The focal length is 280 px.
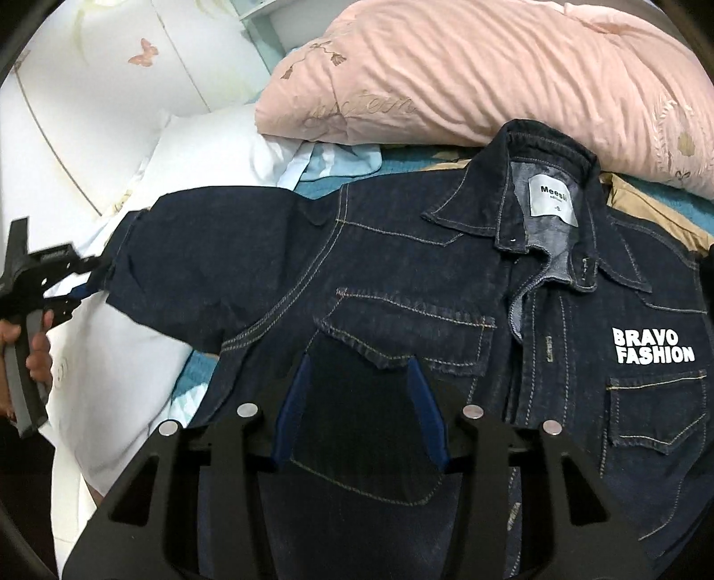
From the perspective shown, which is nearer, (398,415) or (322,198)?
(398,415)

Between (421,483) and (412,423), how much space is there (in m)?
0.037

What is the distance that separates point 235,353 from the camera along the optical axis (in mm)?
186

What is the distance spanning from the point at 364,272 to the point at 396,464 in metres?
0.142

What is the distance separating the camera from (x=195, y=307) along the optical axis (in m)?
0.188

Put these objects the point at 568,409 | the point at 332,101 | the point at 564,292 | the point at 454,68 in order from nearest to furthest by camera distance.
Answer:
1. the point at 568,409
2. the point at 564,292
3. the point at 454,68
4. the point at 332,101

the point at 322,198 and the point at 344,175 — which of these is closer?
the point at 322,198

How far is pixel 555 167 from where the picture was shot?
196mm

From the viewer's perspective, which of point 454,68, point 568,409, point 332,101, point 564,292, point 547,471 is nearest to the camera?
point 547,471

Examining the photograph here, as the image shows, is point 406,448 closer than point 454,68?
Yes

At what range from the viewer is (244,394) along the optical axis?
174 millimetres

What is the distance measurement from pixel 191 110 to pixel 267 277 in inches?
24.96

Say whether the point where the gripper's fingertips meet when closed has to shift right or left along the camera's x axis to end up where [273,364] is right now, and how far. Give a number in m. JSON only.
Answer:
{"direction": "left", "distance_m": 0.060}

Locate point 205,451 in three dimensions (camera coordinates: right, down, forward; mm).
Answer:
(-45, 48, 62)

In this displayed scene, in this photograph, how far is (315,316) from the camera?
20.0 centimetres

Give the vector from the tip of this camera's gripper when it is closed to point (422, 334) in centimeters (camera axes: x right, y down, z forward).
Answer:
(4.1, -0.8, 4.4)

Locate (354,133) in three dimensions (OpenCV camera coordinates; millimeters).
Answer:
(-3, -191, 296)

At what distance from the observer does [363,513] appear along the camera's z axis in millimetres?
119

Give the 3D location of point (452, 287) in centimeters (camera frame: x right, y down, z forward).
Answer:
(6.9, -0.2, 19.0)

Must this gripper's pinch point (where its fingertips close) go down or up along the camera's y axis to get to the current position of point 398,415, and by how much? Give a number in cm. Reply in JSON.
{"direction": "down", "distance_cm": 3.7}

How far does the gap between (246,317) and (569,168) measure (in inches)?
12.98

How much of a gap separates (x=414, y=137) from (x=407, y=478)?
0.324m

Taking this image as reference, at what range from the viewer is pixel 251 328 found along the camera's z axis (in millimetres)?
199

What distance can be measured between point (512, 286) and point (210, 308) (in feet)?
0.746

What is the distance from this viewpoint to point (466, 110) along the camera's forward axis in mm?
222

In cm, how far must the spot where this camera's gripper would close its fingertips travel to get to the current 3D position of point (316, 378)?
5.8

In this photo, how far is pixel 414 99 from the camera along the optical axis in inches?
9.15
